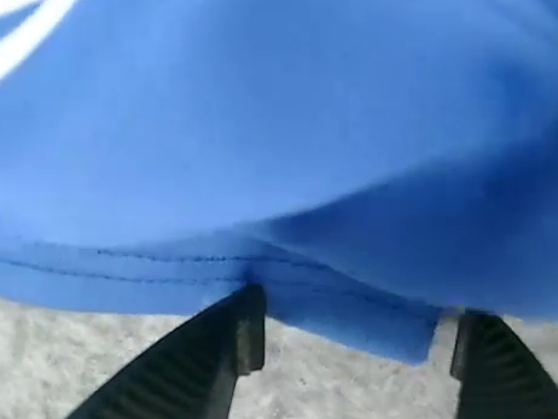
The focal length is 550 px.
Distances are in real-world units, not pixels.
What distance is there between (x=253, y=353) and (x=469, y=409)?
0.155 ft

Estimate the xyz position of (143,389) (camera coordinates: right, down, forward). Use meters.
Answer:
(-0.023, 0.031, 0.095)

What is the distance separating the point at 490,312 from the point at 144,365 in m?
0.07

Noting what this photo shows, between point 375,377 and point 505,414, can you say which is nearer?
point 505,414

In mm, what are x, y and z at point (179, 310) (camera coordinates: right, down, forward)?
(-23, 24, 128)

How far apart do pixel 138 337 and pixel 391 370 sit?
6.2cm

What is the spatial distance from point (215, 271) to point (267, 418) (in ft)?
0.15

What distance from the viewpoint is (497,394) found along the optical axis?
0.09m

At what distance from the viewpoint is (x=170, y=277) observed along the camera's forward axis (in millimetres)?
126

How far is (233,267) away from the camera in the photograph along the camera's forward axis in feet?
0.40

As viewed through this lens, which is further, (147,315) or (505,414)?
(147,315)

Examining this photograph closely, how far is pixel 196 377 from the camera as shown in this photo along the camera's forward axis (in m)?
0.10

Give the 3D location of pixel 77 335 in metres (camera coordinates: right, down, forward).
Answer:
(-0.049, 0.031, 0.135)

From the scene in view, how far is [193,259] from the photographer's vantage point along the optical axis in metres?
0.12

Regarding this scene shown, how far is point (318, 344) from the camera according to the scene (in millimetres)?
129

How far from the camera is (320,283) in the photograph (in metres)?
0.12

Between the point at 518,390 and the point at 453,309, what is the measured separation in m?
0.03

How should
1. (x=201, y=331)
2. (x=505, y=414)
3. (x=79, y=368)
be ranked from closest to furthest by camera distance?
(x=505, y=414) → (x=201, y=331) → (x=79, y=368)

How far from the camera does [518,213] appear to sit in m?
0.10

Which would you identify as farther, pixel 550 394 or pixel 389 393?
pixel 389 393

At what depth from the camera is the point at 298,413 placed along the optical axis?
14.2 cm

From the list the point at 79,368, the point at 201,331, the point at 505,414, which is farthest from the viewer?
the point at 79,368

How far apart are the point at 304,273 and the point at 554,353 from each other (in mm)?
60
